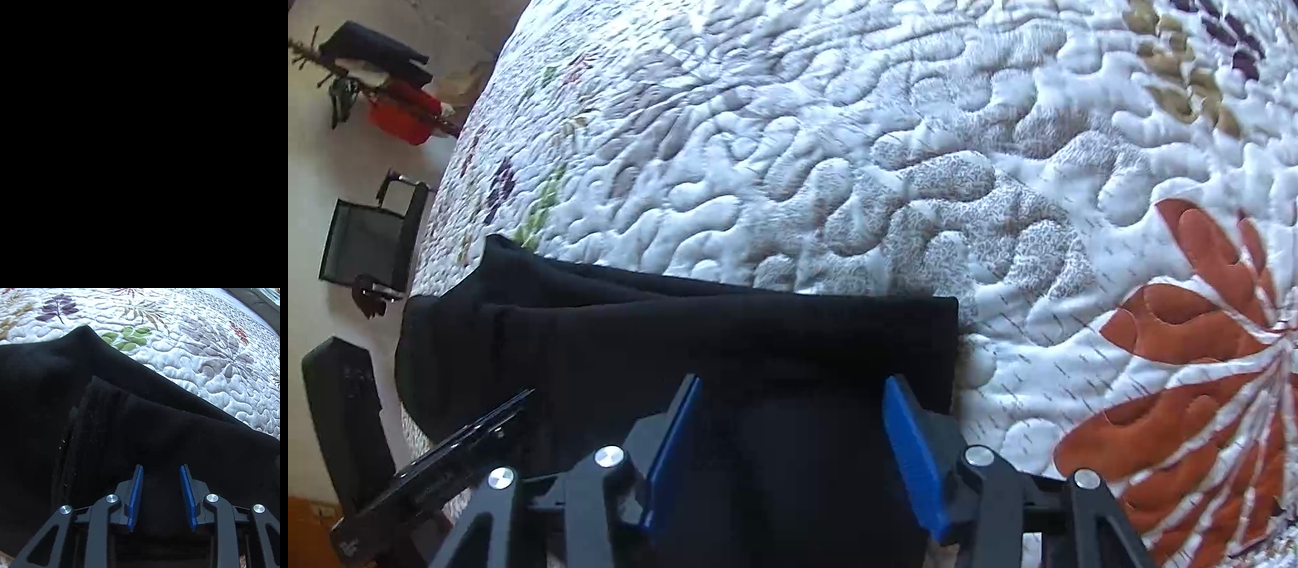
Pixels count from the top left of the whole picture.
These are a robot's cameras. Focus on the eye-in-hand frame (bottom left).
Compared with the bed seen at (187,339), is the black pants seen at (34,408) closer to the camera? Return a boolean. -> true
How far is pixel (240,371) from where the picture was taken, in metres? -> around 0.204 m
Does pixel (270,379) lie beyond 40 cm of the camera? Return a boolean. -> false
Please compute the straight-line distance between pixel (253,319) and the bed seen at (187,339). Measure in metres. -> around 0.510 m
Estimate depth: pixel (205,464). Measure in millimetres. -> around 135 mm
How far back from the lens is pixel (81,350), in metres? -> around 0.138 m
